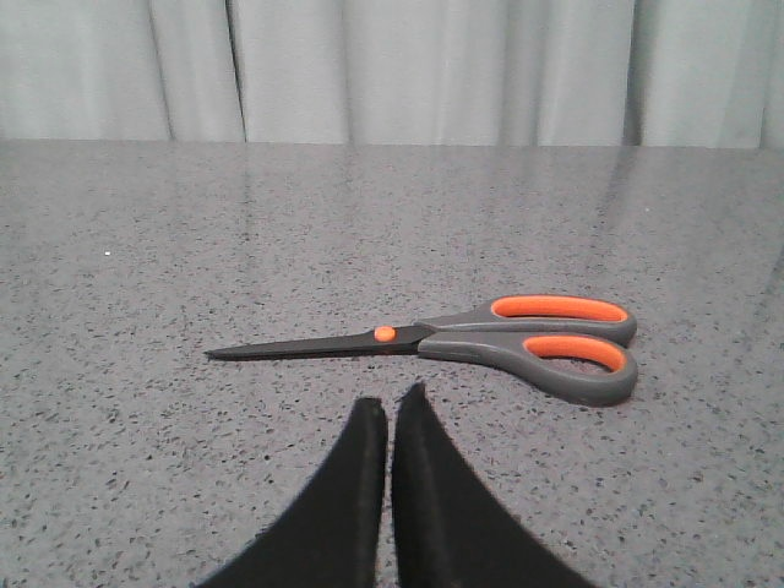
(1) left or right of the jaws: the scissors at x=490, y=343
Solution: right
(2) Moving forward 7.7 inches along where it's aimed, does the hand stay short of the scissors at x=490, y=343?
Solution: No.
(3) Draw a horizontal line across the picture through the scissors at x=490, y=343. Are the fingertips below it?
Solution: Yes.
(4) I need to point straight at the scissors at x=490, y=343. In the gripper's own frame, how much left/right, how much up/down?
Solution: Right by 1.8 inches, down by 2.2 inches.
